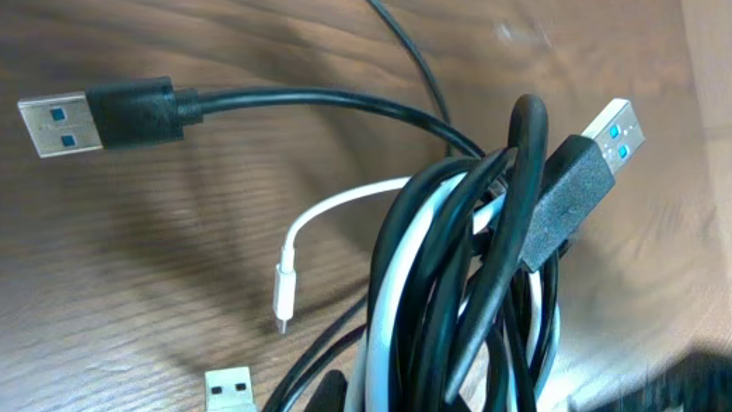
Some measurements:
Q1. Find out if the surface at 111,360 is farther than 73mm from the camera
1) No
2) Yes
A1. 2

Q2. From where this photo was taken, how far away is the surface at 56,275?
1) 298mm
2) 158mm
A2. 2

Q3. Along the viewing direction, how far away is the surface at 199,74?
1) 781mm
2) 495mm
3) 199mm
4) 314mm
A3. 3

Q4. Give an estimate of the distance between the surface at 126,404 and the surface at 111,360. [millimeters]
A4. 17mm

Q5. What's the depth to the surface at 295,182?
1) 223mm
2) 340mm
A5. 1

Q6. At what distance from the camera does the surface at 656,283 appear?
1) 520mm
2) 245mm
3) 115mm
4) 54mm
A6. 1

Q7. Depth-wise, the surface at 126,404 or the surface at 237,11: which comes first?
1) the surface at 237,11
2) the surface at 126,404
A7. 2

Q8. How far from the surface at 656,283 is the surface at 295,182?
1) 1142mm
2) 750mm
3) 1739mm
4) 492mm
A8. 4

